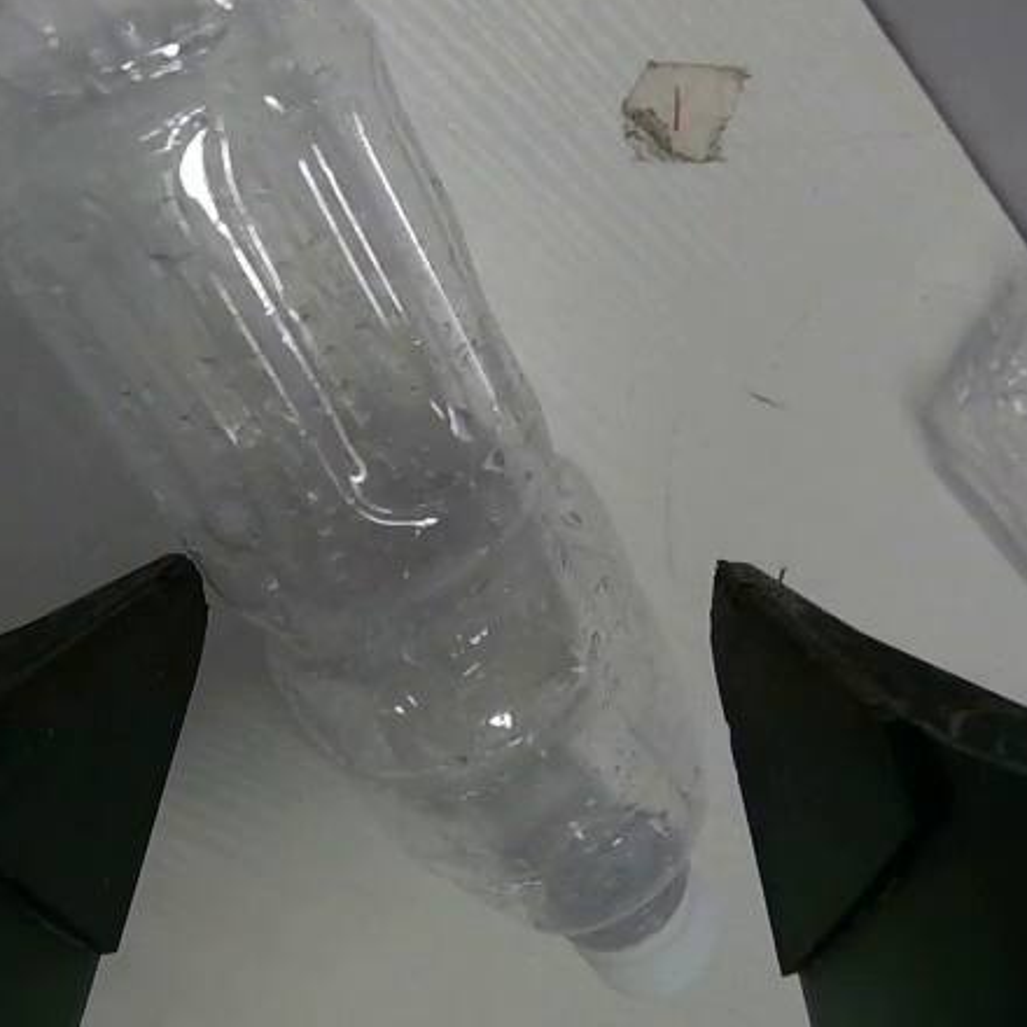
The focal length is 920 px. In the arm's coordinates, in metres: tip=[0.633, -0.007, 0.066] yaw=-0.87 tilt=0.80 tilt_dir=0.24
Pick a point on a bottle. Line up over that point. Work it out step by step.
Bottle: pixel (159, 122)
Where the gripper would land: (401, 540)
Gap right in the picture ≈ -0.039 m
Gap up in the picture ≈ 0.073 m
Picture right, in the arm's axes = (cos(yaw), sin(yaw)) = (cos(-0.87), sin(-0.87)) = (0.645, -0.764)
Picture up, in the arm's axes = (-sin(yaw), cos(yaw)) = (0.764, 0.645)
Move = gap right · picture right + gap up · picture up = -0.039 · (0.645, -0.764) + 0.073 · (0.764, 0.645) = (0.031, 0.077) m
New position = tip + move = (0.633, -0.007) + (0.031, 0.077) = (0.664, 0.070) m
Distance to move = √(0.031² + 0.077²) = 0.083 m
Lined up before the move (within 0.02 m)? 0.083 ≥ 0.02, so no
